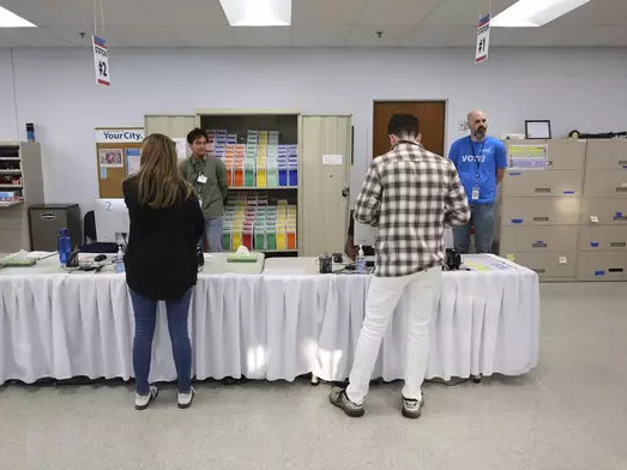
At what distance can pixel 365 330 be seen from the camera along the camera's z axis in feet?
8.67

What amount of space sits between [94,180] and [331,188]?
3074mm

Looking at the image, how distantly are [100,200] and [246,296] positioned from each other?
2951 millimetres

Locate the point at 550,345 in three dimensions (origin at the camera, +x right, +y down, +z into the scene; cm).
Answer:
(183, 86, 384)

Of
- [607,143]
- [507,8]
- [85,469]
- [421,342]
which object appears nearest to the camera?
[85,469]

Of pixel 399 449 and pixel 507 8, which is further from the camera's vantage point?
pixel 507 8

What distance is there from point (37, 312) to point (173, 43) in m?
3.91

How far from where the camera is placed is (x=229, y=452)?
2367 mm

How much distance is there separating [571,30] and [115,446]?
5.72 m

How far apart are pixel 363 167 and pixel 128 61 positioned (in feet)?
10.5

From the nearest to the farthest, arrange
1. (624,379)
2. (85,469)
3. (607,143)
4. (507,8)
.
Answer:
1. (85,469)
2. (624,379)
3. (507,8)
4. (607,143)

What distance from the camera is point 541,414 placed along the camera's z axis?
9.18 ft

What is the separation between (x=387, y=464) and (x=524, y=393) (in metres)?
1.20

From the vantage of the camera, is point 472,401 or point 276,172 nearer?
point 472,401

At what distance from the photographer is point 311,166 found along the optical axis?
553 centimetres

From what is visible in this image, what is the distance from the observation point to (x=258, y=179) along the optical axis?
5530mm

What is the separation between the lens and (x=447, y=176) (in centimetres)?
252

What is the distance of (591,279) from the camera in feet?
19.4

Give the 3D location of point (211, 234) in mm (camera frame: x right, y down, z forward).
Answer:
(-1005, -6, 4758)

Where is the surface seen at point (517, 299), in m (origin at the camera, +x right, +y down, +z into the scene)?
(1.25, 0.39, 3.04)

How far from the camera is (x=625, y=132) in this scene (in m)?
5.94

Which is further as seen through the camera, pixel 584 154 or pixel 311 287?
pixel 584 154

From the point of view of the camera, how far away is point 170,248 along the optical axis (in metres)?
2.50
